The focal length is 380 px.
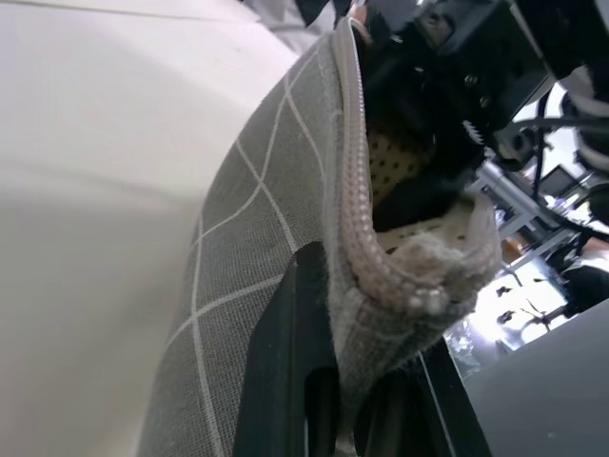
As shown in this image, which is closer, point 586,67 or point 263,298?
point 263,298

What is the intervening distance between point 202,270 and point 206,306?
1.9 cm

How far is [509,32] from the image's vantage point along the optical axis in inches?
5.60

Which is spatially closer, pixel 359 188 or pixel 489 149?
pixel 359 188

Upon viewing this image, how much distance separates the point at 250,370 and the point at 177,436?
4.1 centimetres

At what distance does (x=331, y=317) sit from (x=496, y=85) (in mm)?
134

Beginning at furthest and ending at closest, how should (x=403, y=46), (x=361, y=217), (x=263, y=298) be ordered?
(x=403, y=46) → (x=263, y=298) → (x=361, y=217)

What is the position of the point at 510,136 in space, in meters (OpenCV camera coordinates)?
(0.086, -0.039, 0.155)

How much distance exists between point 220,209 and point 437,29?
105 mm

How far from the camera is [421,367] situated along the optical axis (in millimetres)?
62

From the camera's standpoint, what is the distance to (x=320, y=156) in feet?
0.344

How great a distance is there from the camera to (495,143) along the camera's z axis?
0.156 meters

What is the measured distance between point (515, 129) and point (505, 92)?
0.053 feet

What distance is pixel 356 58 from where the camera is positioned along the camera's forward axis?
103mm

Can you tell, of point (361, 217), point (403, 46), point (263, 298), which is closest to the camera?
point (361, 217)

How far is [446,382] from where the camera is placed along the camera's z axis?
60 millimetres

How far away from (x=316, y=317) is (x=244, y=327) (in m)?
0.034

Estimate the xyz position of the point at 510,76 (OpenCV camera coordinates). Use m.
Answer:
(0.082, -0.061, 0.148)

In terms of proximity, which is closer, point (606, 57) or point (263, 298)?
point (263, 298)

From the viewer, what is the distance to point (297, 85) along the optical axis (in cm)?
12.8

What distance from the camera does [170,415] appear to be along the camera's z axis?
9.1 cm

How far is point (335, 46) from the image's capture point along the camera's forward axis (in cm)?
11.5

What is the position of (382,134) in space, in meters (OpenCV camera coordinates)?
(0.033, -0.041, 0.161)
